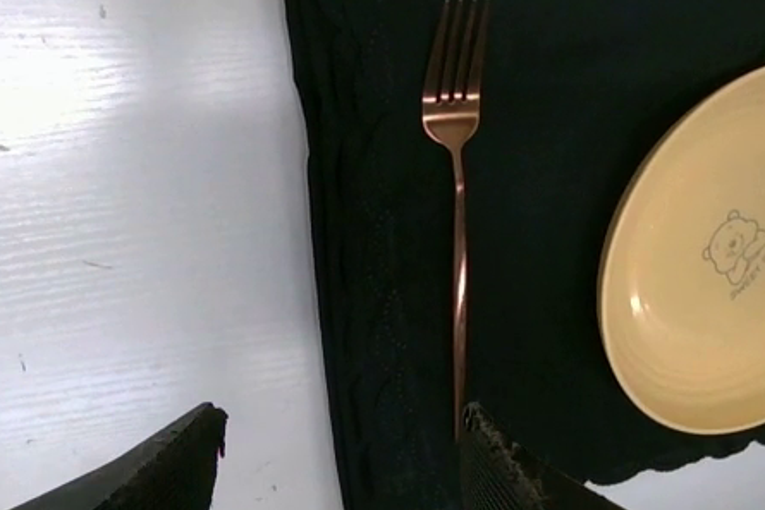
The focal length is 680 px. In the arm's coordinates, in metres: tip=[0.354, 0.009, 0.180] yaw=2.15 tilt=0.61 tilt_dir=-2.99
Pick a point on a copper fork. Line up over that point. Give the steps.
Copper fork: pixel (452, 83)
Spot straight below the gripper: (247, 257)
Offset right in the image ≈ 0.090 m
Offset up in the image ≈ 0.074 m
Image right, in the arm's axes = (cos(yaw), sin(yaw)) = (cos(2.15), sin(2.15)) = (-0.547, 0.837)
Image up, in the arm's axes = (-sin(yaw), cos(yaw)) = (-0.837, -0.547)
Move = offset right · image right + offset up · image up = 0.090 · (-0.547, 0.837) + 0.074 · (-0.837, -0.547) = (-0.111, 0.035) m
Goal = tip + move = (0.354, 0.009) + (-0.111, 0.035) = (0.243, 0.044) m
Distance to move = √((-0.111)² + 0.035²) = 0.116 m
Lined up to begin with (within 0.02 m)? 0.116 ≥ 0.02, so no
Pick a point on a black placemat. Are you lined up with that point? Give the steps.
Black placemat: pixel (624, 23)
Spot straight below the gripper: (247, 257)
Offset right in the image ≈ 0.172 m
Offset up in the image ≈ 0.101 m
Image right, in the arm's axes = (cos(yaw), sin(yaw)) = (cos(2.15), sin(2.15)) = (-0.547, 0.837)
Image up, in the arm's axes = (-sin(yaw), cos(yaw)) = (-0.837, -0.547)
Move = offset right · image right + offset up · image up = 0.172 · (-0.547, 0.837) + 0.101 · (-0.837, -0.547) = (-0.179, 0.089) m
Goal = tip + move = (0.354, 0.009) + (-0.179, 0.089) = (0.175, 0.098) m
Distance to move = √((-0.179)² + 0.089²) = 0.200 m
Lined up (within 0.02 m)? 0.200 ≥ 0.02, so no
